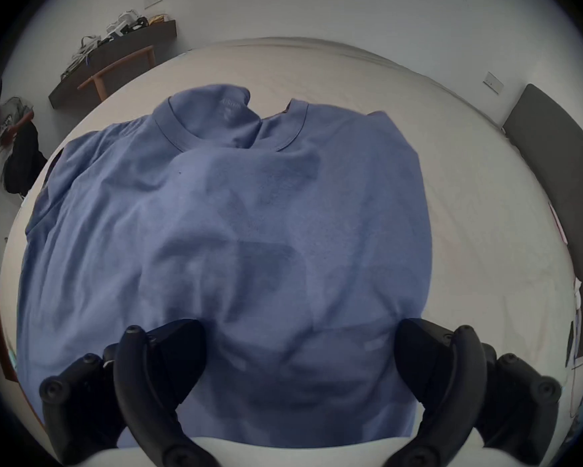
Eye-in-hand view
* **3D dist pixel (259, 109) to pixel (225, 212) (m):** 0.144
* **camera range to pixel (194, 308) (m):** 0.113
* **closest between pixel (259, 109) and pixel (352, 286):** pixel (352, 286)
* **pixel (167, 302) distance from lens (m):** 0.110
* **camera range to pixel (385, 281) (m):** 0.127
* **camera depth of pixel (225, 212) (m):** 0.135
